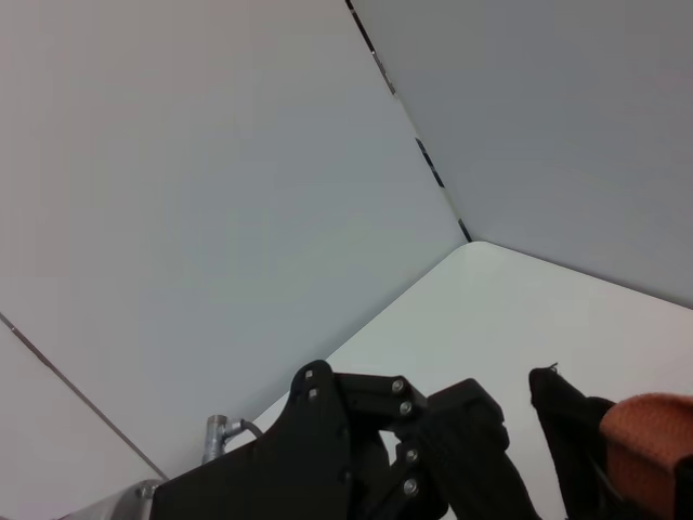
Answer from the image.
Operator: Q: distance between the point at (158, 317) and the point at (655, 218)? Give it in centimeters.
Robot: 42
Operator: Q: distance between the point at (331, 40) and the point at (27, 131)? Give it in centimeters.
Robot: 27
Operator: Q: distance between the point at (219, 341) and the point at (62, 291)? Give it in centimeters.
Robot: 15
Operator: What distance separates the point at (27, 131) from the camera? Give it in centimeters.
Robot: 52
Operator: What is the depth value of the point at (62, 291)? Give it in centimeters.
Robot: 57
